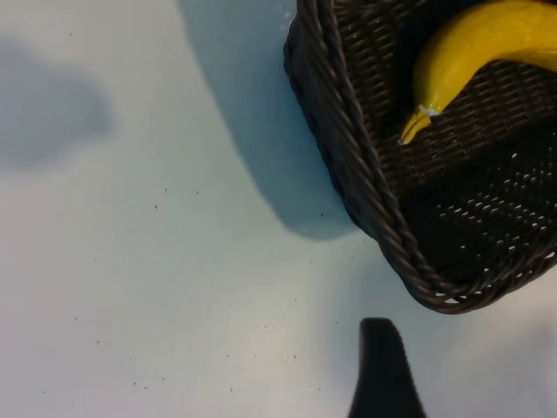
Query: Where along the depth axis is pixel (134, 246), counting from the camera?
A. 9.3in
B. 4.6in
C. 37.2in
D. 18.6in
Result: A
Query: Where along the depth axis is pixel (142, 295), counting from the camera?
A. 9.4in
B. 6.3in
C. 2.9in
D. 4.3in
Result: A
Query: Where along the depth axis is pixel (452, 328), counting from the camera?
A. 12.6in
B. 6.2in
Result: A
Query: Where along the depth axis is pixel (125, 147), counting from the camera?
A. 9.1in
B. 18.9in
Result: A
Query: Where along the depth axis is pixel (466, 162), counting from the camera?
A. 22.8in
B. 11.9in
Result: B
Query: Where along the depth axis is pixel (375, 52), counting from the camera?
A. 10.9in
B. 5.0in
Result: A
